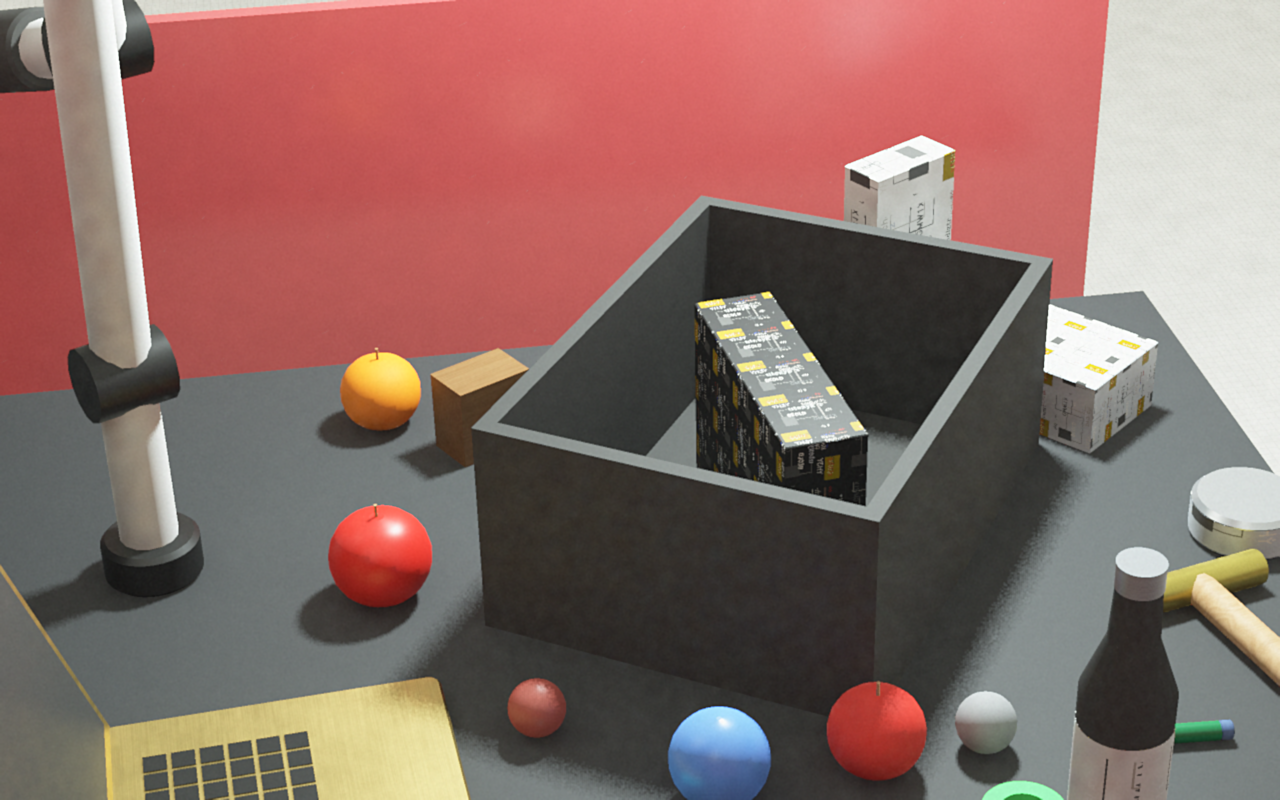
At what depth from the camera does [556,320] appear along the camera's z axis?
2.246 meters

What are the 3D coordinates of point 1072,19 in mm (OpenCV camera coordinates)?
(407, -358, 2164)

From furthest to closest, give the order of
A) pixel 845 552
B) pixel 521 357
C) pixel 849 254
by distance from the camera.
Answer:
pixel 521 357, pixel 849 254, pixel 845 552

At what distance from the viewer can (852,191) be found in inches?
75.76

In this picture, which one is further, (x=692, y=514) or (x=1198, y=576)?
(x=1198, y=576)

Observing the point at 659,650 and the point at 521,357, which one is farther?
the point at 521,357

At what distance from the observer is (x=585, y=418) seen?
174.8cm

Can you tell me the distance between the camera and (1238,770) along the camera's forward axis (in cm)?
153.0

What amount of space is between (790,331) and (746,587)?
246mm

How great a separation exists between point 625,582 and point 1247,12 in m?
3.061

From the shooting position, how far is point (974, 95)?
218.9cm

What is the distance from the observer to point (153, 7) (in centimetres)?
446.4

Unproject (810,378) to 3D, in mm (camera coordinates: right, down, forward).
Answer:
(123, -16, 1668)

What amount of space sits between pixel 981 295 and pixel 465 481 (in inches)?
17.27

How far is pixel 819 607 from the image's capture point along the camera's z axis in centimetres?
154.5

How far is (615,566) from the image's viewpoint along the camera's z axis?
1605 millimetres

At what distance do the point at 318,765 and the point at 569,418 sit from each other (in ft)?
1.101
